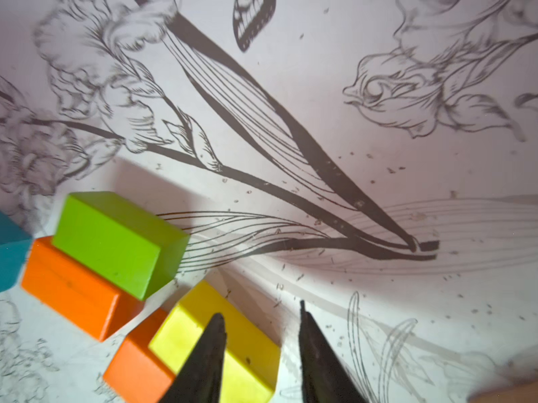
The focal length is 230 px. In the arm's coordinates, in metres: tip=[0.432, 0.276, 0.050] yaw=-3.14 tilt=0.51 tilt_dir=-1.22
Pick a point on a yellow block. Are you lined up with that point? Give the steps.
Yellow block: pixel (251, 358)
Where the gripper would land: (273, 291)
Error right in the picture ≈ -0.008 m
Error up in the picture ≈ -0.024 m
Picture right, in the arm's axes = (cos(yaw), sin(yaw)) = (cos(-3.14), sin(-3.14)) = (-1.000, -0.002)
Picture up, in the arm's axes = (-sin(yaw), cos(yaw)) = (0.002, -1.000)
Move = error right × picture right + error up × picture up = -0.008 × (-1.000, -0.002) + (-0.024) × (0.002, -1.000) = (0.008, 0.024) m
Goal = tip + move = (0.432, 0.276) + (0.008, 0.024) = (0.440, 0.300) m
Distance to move = √(0.008² + 0.024²) = 0.025 m
Lined up (within 0.02 m)? 0.025 ≥ 0.02, so no
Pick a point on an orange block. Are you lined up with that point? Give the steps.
Orange block: pixel (81, 296)
Where the gripper would land: (273, 291)
Error right in the picture ≈ -0.099 m
Error up in the picture ≈ 0.000 m
Picture right, in the arm's axes = (cos(yaw), sin(yaw)) = (cos(-3.14), sin(-3.14)) = (-1.000, -0.002)
Picture up, in the arm's axes = (-sin(yaw), cos(yaw)) = (0.002, -1.000)
Move = error right × picture right + error up × picture up = -0.099 × (-1.000, -0.002) + 0.000 × (0.002, -1.000) = (0.099, 0.000) m
Goal = tip + move = (0.432, 0.276) + (0.099, 0.000) = (0.531, 0.276) m
Distance to move = √(0.099² + 0.000²) = 0.099 m
Lined up (within 0.02 m)? 0.099 ≥ 0.02, so no
